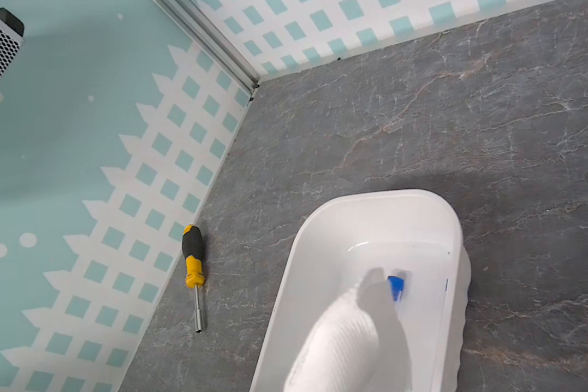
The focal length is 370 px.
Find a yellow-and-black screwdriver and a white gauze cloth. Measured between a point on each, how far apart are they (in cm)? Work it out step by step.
Yellow-and-black screwdriver: pixel (192, 247), depth ≈ 58.5 cm
White gauze cloth: pixel (334, 362), depth ≈ 9.0 cm
Difference across the image ≈ 19.0 cm
Depth difference = 58.5 - 9.0 = 49.5 cm
Distance = √(difference across the image² + depth difference²) = √(19.0² + 49.5²) = 53.0 cm
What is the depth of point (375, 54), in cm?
51.9
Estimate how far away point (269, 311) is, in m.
0.451
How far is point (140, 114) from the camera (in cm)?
65.2
